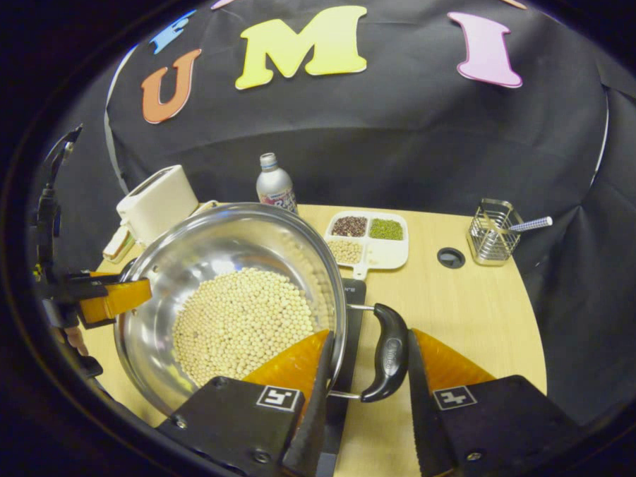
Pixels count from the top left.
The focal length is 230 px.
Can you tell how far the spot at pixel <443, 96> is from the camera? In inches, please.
14.2 inches
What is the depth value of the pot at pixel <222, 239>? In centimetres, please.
25.7 centimetres
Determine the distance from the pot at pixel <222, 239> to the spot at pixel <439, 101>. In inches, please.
21.0 inches
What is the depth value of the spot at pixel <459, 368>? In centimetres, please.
7.0 centimetres
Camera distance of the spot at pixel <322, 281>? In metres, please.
0.179 metres
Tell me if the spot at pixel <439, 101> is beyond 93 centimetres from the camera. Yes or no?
no
